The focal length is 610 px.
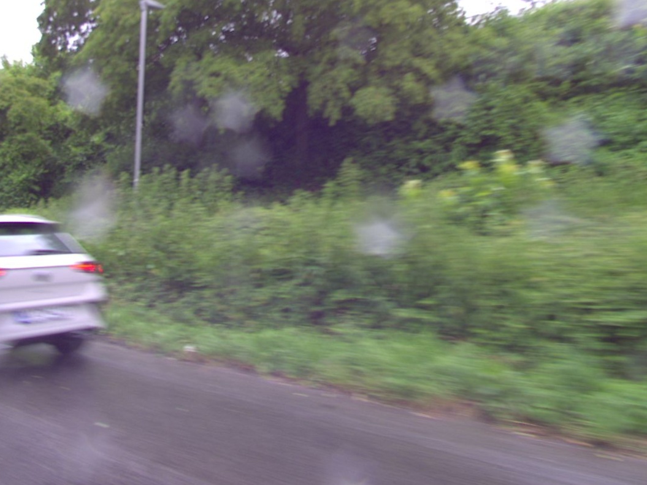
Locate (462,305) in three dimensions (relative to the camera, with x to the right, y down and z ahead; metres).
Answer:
(1.30, 0.58, 6.13)

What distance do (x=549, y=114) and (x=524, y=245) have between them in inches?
332

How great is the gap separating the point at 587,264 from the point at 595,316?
612mm

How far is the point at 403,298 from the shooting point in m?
6.39

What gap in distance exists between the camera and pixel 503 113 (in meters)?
13.7

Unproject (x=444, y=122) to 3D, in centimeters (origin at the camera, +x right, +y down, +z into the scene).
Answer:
(270, -268, 1430)

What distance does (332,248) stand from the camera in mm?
7090

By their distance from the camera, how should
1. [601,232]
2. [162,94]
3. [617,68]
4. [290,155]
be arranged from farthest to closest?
[290,155]
[162,94]
[617,68]
[601,232]

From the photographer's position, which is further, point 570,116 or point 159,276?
point 570,116

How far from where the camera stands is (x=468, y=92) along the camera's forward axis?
14.5m

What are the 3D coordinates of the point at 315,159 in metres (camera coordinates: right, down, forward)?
(-0.28, -2.46, 18.71)

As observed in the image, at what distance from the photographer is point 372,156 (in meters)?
15.2

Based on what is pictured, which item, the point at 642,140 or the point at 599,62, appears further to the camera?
the point at 599,62

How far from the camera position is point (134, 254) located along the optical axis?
5.02 meters

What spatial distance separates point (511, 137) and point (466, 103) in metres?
1.44

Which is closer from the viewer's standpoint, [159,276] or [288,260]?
[159,276]

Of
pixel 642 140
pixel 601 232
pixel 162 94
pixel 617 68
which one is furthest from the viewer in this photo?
pixel 162 94

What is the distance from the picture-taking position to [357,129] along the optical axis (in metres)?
15.9

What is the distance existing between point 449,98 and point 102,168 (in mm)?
15615

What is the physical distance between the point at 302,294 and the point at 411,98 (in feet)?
32.4

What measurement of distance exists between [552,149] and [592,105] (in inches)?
78.6

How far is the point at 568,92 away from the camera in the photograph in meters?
14.6

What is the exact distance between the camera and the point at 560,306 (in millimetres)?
5565
